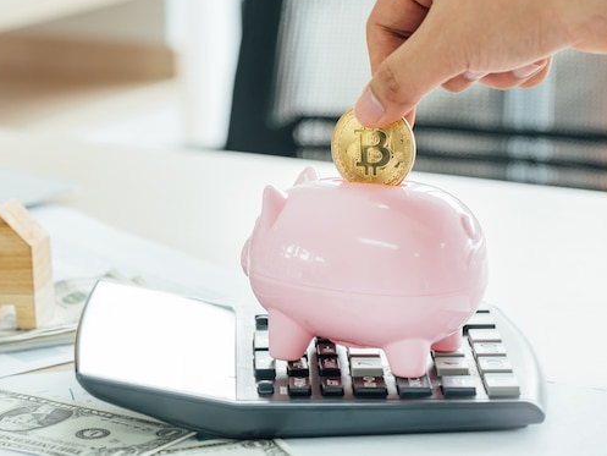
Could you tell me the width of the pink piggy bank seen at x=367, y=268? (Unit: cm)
Approximately 7.2 cm.

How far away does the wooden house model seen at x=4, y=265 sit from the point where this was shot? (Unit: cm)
About 82.2 cm from the camera.

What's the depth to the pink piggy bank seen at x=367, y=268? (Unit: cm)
Roughly 71.2 cm.

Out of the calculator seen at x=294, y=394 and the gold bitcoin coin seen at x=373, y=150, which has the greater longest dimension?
The calculator is the bigger object.

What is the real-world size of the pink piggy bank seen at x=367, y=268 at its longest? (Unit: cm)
It's 11.0 cm long.

